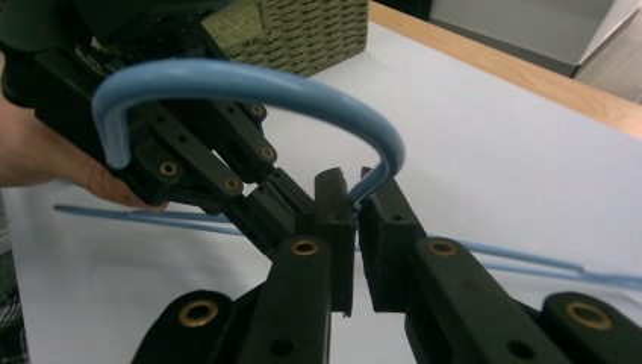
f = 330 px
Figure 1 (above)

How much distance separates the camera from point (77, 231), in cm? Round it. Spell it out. twenty-seven centimetres
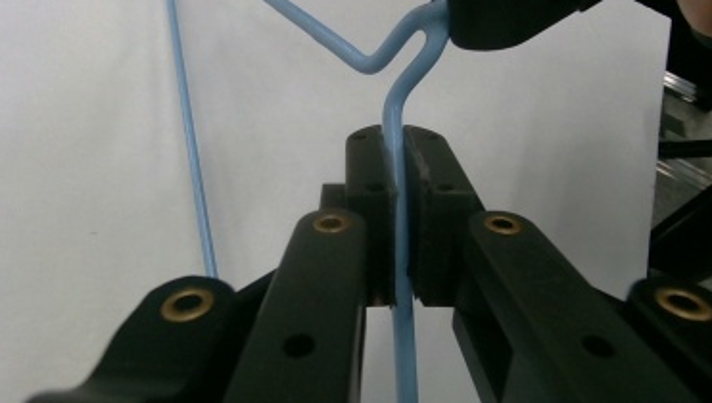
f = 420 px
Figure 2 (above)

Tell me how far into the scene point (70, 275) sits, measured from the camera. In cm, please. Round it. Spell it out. seventeen centimetres
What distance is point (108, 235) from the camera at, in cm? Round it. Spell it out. eighteen centimetres
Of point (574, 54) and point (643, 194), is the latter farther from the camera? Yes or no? no
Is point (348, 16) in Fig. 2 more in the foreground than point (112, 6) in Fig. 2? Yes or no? no
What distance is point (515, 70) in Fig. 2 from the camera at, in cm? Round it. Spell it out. twenty-nine centimetres
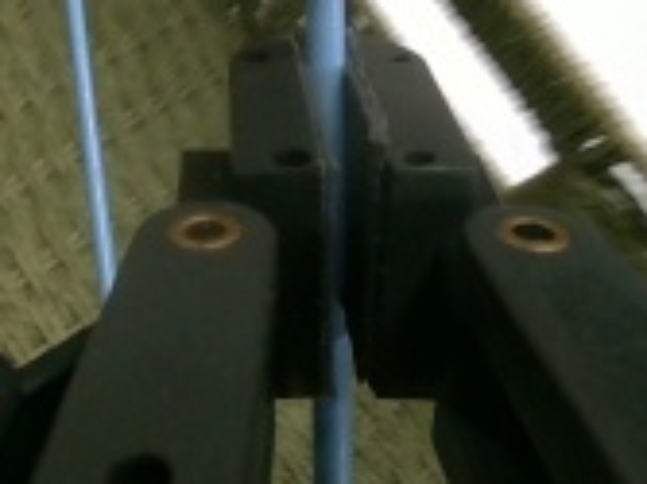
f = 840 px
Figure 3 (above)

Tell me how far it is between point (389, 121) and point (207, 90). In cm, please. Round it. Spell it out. twenty-one centimetres
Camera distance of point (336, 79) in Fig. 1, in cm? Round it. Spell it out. forty centimetres
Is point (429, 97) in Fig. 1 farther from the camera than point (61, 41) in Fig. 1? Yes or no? yes
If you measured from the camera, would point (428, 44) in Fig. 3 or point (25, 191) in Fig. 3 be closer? point (25, 191) in Fig. 3
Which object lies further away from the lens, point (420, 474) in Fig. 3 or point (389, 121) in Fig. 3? point (420, 474) in Fig. 3
